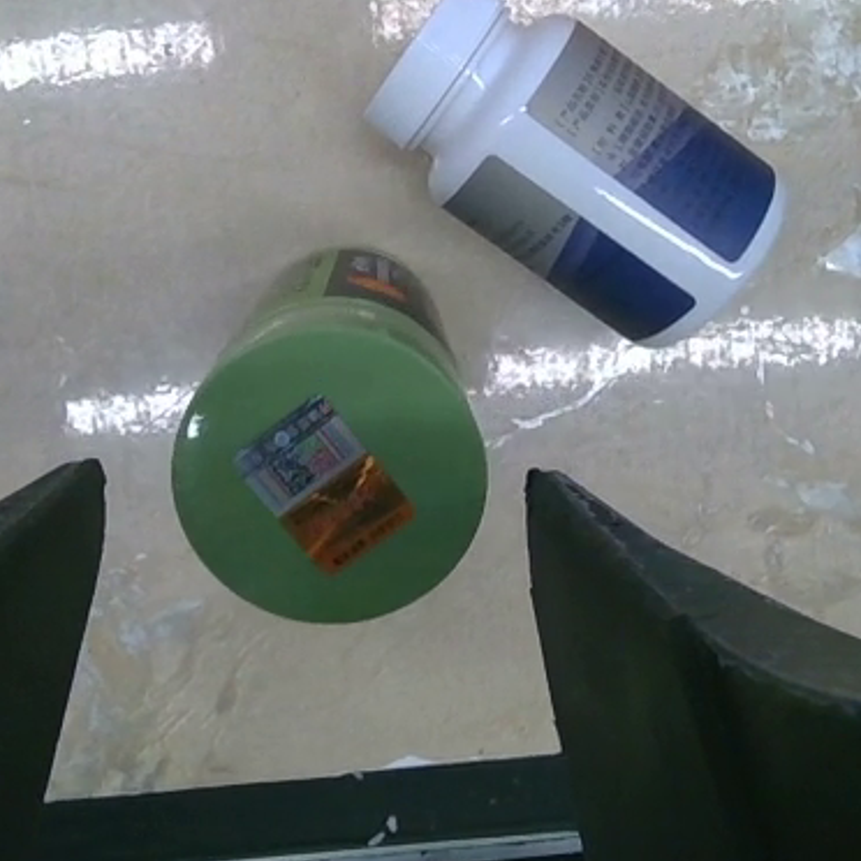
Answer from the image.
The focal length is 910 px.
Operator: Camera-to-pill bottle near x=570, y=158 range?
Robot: about 18.3 centimeters
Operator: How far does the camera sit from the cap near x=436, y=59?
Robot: about 18.5 centimeters
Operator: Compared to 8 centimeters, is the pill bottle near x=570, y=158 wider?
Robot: no
